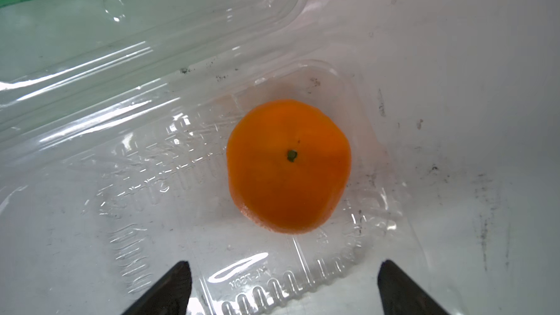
Can you see if the container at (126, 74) is left of the fingertips?
1. No 2. Yes

2

How far apart are the jaw tips and the orange?
1. 2.9 centimeters 2. 5.3 centimeters

2

which way in the cam pic up or down so the jaws face the container
1. up 2. down

1

The container: how far in front of the fingers, along the direction the hand points?
1. 4.6 centimeters 2. 7.1 centimeters 3. 11.0 centimeters 4. 17.0 centimeters

3

